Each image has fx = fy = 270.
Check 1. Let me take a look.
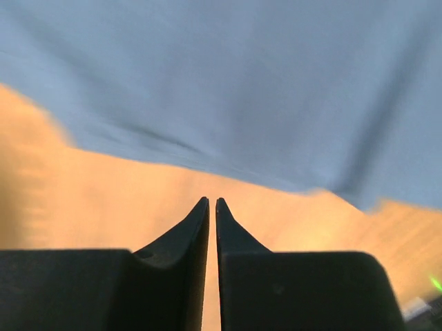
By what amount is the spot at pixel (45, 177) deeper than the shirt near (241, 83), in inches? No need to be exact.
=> 3 inches.
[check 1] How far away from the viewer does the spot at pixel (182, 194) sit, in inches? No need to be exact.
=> 9 inches.
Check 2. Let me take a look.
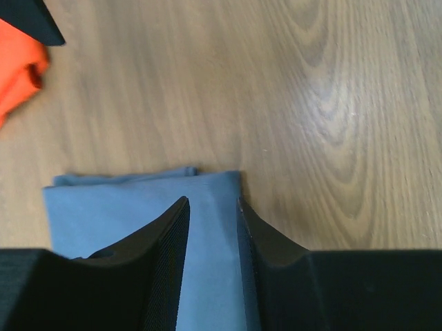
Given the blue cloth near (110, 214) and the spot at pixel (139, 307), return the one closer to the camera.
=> The spot at pixel (139, 307).
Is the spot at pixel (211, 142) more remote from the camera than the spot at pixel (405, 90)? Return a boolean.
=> True
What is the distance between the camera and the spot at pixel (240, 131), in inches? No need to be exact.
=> 7 inches.
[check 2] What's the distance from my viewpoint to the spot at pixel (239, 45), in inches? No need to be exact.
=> 7 inches.
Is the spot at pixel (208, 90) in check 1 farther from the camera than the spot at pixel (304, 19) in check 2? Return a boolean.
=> True
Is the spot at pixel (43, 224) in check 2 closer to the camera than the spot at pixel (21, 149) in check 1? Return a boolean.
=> False
